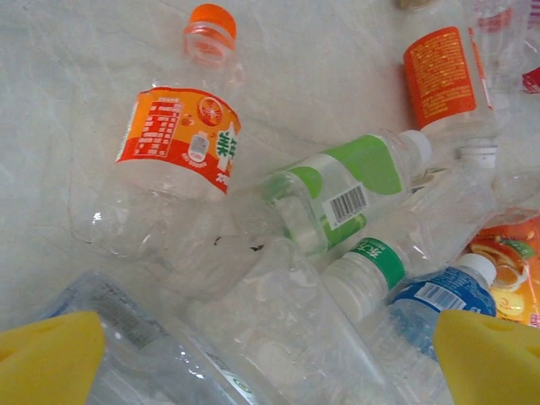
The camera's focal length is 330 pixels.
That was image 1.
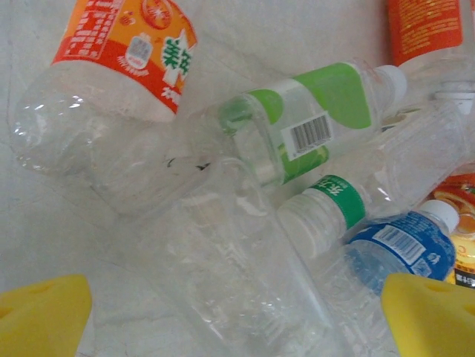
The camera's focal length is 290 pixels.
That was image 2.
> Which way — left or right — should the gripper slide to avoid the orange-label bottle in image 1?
right
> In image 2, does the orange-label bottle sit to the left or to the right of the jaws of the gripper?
left
